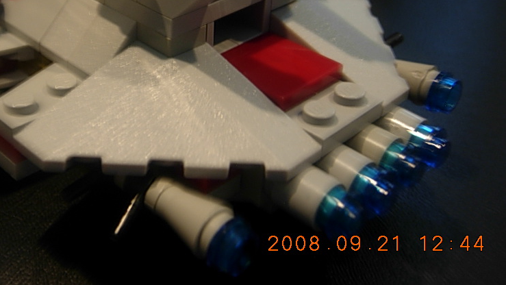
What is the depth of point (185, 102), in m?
0.100
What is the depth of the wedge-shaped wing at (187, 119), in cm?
10.5
